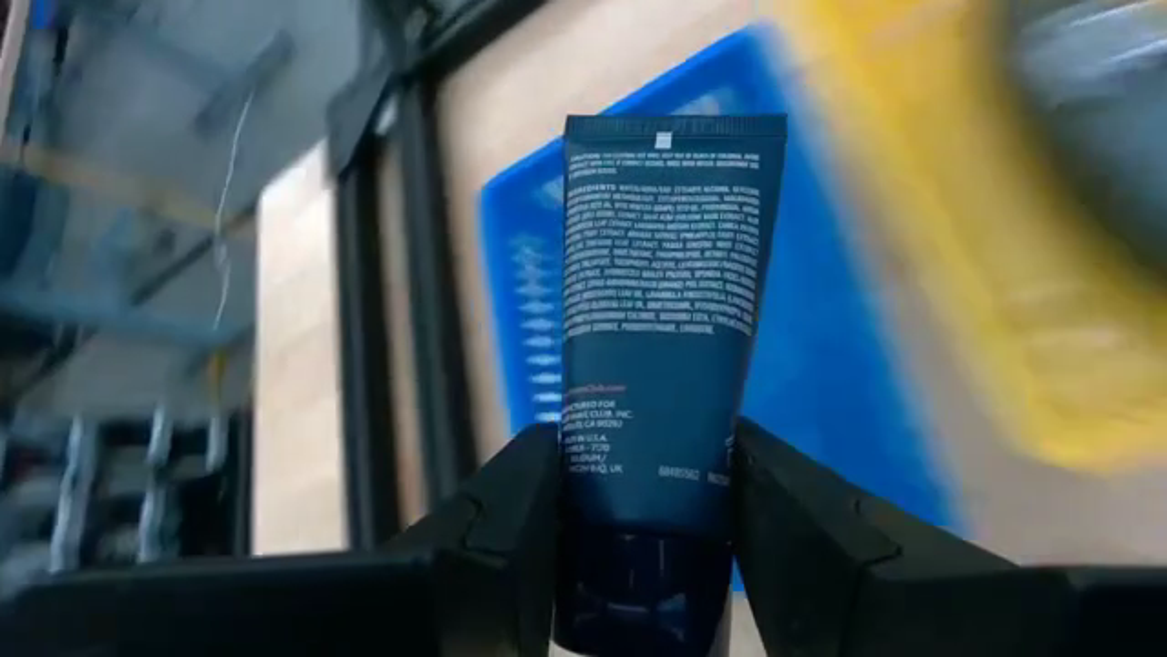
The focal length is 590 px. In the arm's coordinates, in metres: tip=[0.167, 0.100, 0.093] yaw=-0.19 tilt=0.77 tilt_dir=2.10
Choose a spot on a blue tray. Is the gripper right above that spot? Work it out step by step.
Blue tray: at (825, 393)
Where the gripper would land: (802, 445)
Gap right in the picture: about 0.009 m
Gap up in the picture: about 0.017 m
Picture right, in the arm's axes = (cos(yaw), sin(yaw)) = (cos(-0.19), sin(-0.19)) = (0.982, -0.189)
Picture up, in the arm's axes = (-sin(yaw), cos(yaw)) = (0.189, 0.982)
Move = gap right * picture right + gap up * picture up = 0.009 * (0.982, -0.189) + 0.017 * (0.189, 0.982) = (0.012, 0.015) m
New position = tip + move = (0.167, 0.100) + (0.012, 0.015) = (0.179, 0.115) m
Length of the move = sqrt(0.012^2 + 0.015^2) = 0.019 m
Lined up (within 0.02 m)? 0.019 < 0.02, so yes
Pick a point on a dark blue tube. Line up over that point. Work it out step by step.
Dark blue tube: at (675, 176)
Where the gripper would land: (802, 445)
Gap right in the picture: about 0.018 m (as if seen from straight overhead; perspective puts the point's pixel left of the landing spot)
Gap up in the picture: about 0.037 m
Picture right, in the arm's axes = (cos(yaw), sin(yaw)) = (cos(-0.19), sin(-0.19)) = (0.982, -0.189)
Picture up, in the arm's axes = (-sin(yaw), cos(yaw)) = (0.189, 0.982)
Move = gap right * picture right + gap up * picture up = 0.018 * (0.982, -0.189) + 0.037 * (0.189, 0.982) = (0.025, 0.033) m
New position = tip + move = (0.167, 0.100) + (0.025, 0.033) = (0.192, 0.133) m
Length of the move = sqrt(0.025^2 + 0.033^2) = 0.041 m
Lined up already (within 0.02 m)? 0.041 >= 0.02, so no
